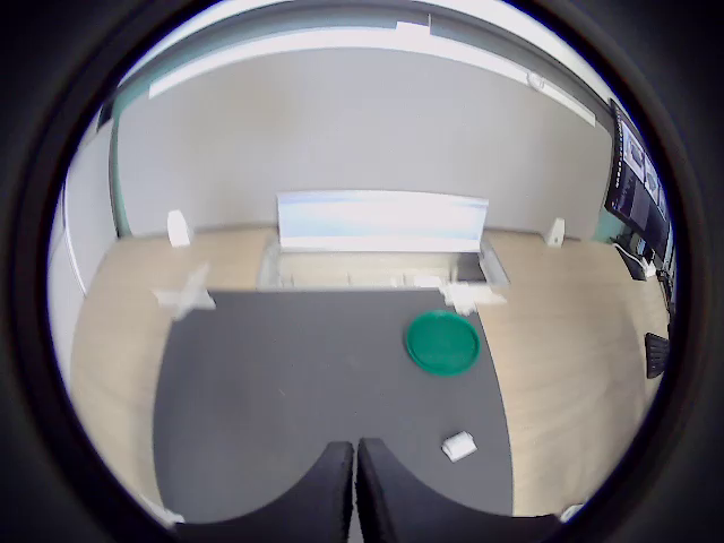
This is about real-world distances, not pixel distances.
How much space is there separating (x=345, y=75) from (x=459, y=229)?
0.294 meters

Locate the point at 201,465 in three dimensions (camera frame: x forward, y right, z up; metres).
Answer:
(0.207, -0.163, -0.185)

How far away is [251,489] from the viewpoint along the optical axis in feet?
0.666

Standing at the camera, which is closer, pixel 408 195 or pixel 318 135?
pixel 318 135

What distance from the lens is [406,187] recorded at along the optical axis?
435mm

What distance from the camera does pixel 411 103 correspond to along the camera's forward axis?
340mm

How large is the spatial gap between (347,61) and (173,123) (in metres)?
0.262

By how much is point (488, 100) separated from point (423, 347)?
13.30 inches

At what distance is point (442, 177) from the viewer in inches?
16.68

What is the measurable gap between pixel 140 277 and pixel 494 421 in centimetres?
53.6

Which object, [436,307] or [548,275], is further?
[548,275]

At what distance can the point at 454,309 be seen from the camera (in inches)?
15.09

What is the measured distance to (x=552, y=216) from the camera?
0.477 meters

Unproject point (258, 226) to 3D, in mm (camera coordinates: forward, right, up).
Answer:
(482, -170, 85)

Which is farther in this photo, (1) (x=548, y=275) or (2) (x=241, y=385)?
(1) (x=548, y=275)

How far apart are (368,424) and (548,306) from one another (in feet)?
1.026

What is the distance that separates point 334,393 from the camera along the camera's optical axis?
295 millimetres

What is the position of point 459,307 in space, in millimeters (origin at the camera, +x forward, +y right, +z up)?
(386, 117, -33)

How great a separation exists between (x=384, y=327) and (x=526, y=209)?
0.328 m

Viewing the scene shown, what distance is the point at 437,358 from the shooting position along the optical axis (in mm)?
329

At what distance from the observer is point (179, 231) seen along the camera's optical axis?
0.433m

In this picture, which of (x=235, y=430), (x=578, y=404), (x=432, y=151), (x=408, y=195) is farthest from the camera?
(x=408, y=195)

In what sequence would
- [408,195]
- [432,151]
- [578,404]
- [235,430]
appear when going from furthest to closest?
1. [408,195]
2. [432,151]
3. [578,404]
4. [235,430]
